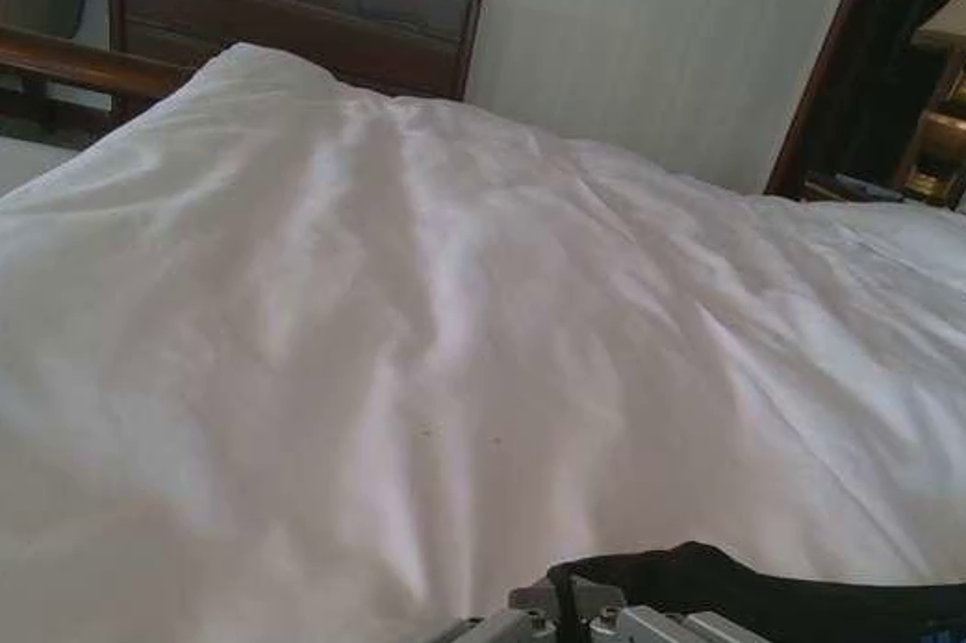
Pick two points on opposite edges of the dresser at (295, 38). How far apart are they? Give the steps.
Physical size ≈ 115.8 cm
Edges: (112, 38), (473, 38)
Apparent size = 473 − 112 = 361 px
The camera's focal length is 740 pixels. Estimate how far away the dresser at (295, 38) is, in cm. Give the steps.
Distance from the camera = focal length × physical size ÷ apparent size = 740 × 115.8 ÷ 361 = 237.4 cm
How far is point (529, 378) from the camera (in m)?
0.383
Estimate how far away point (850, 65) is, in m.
3.098
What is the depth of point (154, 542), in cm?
22.7
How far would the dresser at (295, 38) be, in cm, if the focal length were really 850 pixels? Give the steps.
Distance from the camera = focal length × physical size ÷ apparent size = 850 × 115.8 ÷ 361 = 272.7 cm
